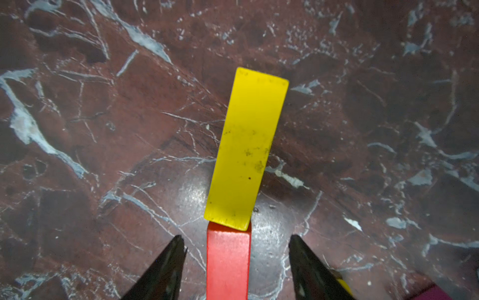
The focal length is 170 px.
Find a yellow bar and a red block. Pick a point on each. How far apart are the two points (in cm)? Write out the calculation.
Yellow bar: at (246, 148), depth ≈ 10.0 cm
Red block: at (227, 262), depth ≈ 11.3 cm
Gap across the image ≈ 7.2 cm
Depth gap = 11.3 - 10.0 = 1.3 cm
Total distance = √(gap across the image² + depth gap²) = √(7.2² + 1.3²) = 7.3 cm
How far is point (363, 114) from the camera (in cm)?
10.5
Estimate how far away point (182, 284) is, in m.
0.139
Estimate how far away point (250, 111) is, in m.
0.096
